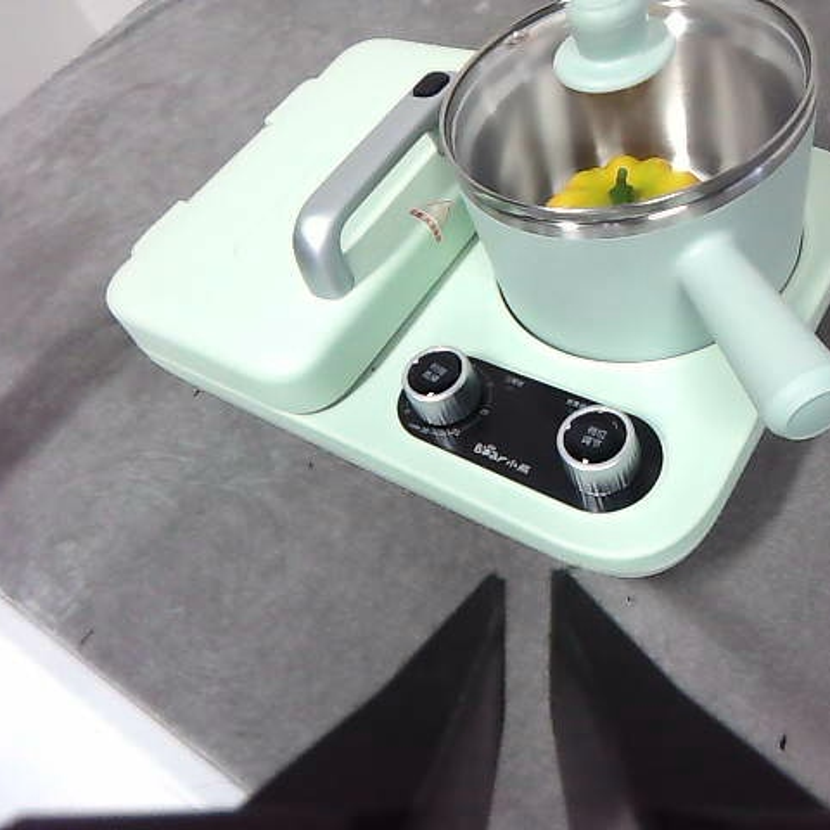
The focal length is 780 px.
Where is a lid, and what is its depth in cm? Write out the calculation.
Position in the image: (727, 108)
Edge pixels: (441, 121), (813, 115)
Size in pixels = sqrt((813 - 441)^2 + (121 - 115)^2) = 372 px
Physical size ≈ 15.3 cm
Depth = focal length * physical size / size in pixels = 780 * 15.3 / 372 = 32.1 cm
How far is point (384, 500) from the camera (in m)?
0.416
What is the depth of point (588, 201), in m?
0.352
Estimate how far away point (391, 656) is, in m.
0.365
